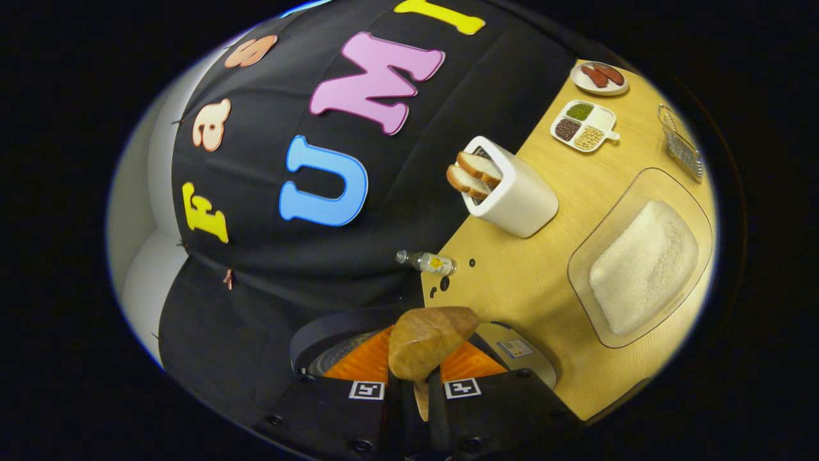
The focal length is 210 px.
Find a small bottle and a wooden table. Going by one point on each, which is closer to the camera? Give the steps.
Small bottle: at (425, 261), depth ≈ 60.6 cm
Wooden table: at (512, 282), depth ≈ 42.0 cm
Depths: 42.0 < 60.6
Answer: wooden table
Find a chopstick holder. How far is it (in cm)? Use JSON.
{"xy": [518, 198], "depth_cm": 30.7}
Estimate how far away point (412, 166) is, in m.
0.560
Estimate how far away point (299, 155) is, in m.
0.477
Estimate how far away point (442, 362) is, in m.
0.087
